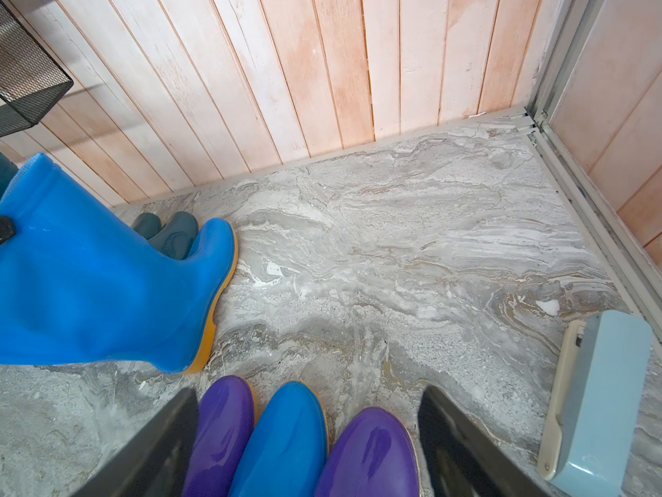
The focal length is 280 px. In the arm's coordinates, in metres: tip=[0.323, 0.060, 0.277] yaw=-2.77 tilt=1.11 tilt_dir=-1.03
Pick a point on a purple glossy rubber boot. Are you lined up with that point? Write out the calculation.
Purple glossy rubber boot: at (372, 463)
Where the gripper would land if it went straight down: (381, 438)
Offset right in the picture ≈ -0.011 m
Offset up in the picture ≈ -0.017 m
Picture right, in the arm's axes = (cos(yaw), sin(yaw)) = (cos(-2.77), sin(-2.77)) = (-0.932, -0.363)
Picture up, in the arm's axes = (-sin(yaw), cos(yaw)) = (0.363, -0.932)
Move = offset right * picture right + offset up * picture up = -0.011 * (-0.932, -0.363) + (-0.017) * (0.363, -0.932) = (0.004, 0.020) m
Target = tip + move = (0.323, 0.060) + (0.004, 0.020) = (0.327, 0.080) m
Length of the move = sqrt(0.004^2 + 0.020^2) = 0.02040 m
Lined up (within 0.02 m)? 0.02040 >= 0.02, so no
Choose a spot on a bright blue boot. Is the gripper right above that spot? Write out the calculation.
Bright blue boot: at (74, 294)
Where the gripper would land if it went straight down: (381, 438)
Offset right in the picture ≈ -0.232 m
Offset up in the picture ≈ 0.091 m
Picture right, in the arm's axes = (cos(yaw), sin(yaw)) = (cos(-2.77), sin(-2.77)) = (-0.932, -0.363)
Picture up, in the arm's axes = (-sin(yaw), cos(yaw)) = (0.363, -0.932)
Move = offset right * picture right + offset up * picture up = -0.232 * (-0.932, -0.363) + 0.091 * (0.363, -0.932) = (0.249, -0.001) m
Target = tip + move = (0.323, 0.060) + (0.249, -0.001) = (0.572, 0.059) m
Length of the move = sqrt(0.249^2 + (-0.001)^2) = 0.249 m
Lined up (within 0.02 m)? 0.249 >= 0.02, so no
